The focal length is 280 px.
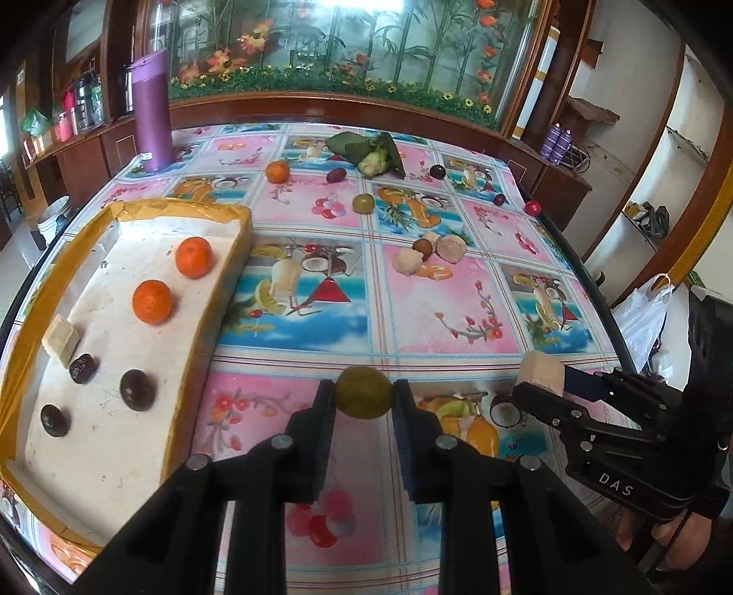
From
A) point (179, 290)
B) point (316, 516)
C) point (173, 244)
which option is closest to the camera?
point (316, 516)

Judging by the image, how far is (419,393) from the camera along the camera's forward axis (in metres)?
0.19

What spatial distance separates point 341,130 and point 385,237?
1.049 ft

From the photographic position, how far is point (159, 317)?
17.3 centimetres

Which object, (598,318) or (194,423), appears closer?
(194,423)

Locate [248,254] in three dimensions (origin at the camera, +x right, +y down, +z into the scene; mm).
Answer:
(-105, -57, 243)

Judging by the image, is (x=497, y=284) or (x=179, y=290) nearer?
(x=179, y=290)

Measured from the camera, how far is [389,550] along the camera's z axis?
0.399 ft

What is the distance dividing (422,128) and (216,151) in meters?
1.00

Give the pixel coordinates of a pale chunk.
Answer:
(61, 340)

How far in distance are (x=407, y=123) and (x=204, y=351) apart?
1.26 m

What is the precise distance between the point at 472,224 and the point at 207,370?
1.169 feet

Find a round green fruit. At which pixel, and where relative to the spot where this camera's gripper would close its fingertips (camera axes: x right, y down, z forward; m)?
(365,397), offset (0.002, -0.002, -0.021)

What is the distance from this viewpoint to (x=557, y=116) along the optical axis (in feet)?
2.94

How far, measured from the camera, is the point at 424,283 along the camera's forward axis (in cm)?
26.0

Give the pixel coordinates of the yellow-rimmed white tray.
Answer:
[115, 458]

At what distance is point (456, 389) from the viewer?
0.20 m

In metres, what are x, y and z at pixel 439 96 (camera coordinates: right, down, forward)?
(0.358, -1.014, 0.977)

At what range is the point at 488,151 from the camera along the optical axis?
1123mm

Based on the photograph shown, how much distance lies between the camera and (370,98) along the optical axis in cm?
95.1
